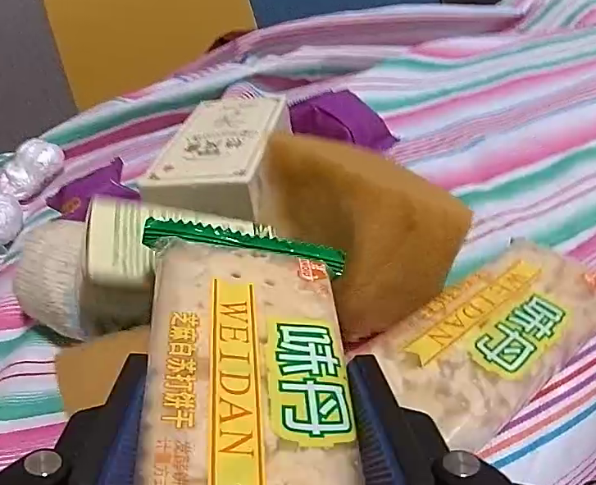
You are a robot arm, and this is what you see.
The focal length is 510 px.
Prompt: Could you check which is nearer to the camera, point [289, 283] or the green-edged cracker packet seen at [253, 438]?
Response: green-edged cracker packet seen at [253, 438]

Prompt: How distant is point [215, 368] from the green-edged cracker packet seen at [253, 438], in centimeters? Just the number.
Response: 1.9

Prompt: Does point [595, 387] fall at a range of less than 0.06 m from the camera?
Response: No.

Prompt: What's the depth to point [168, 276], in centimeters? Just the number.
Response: 12.8

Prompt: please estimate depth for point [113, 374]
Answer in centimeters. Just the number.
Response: 13.6

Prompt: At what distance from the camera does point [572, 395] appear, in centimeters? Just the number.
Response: 13.7

